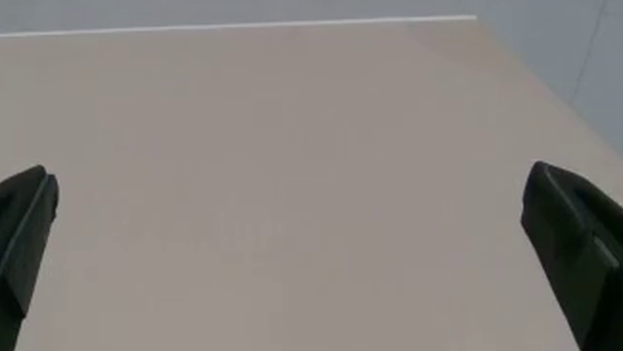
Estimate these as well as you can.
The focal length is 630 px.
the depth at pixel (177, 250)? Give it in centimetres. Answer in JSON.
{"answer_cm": 42.4}
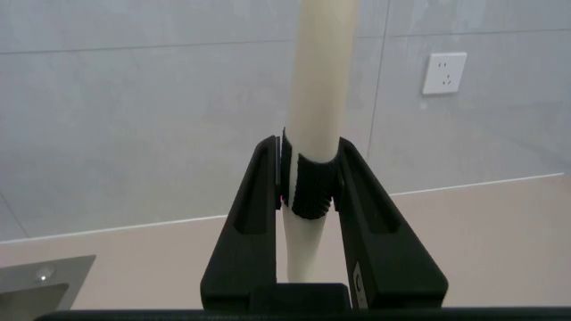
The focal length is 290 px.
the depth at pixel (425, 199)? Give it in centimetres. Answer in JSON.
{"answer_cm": 74.9}
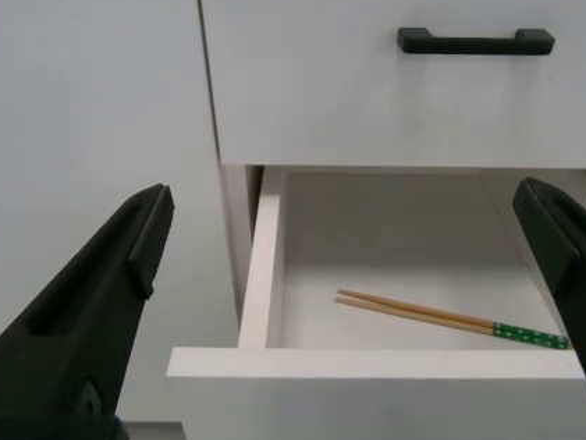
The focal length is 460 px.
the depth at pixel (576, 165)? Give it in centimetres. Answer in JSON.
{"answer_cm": 36.2}
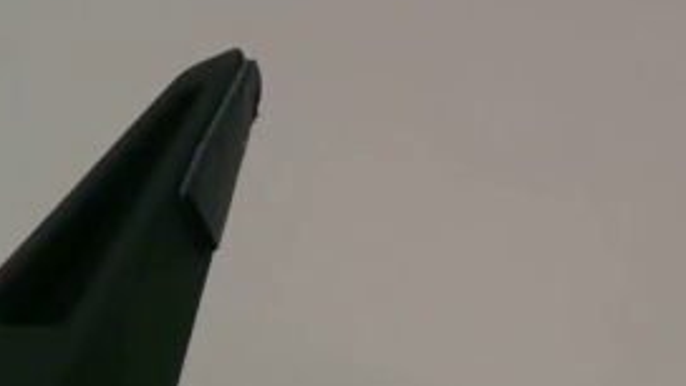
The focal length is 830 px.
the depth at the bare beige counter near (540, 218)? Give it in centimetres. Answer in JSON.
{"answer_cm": 43.6}
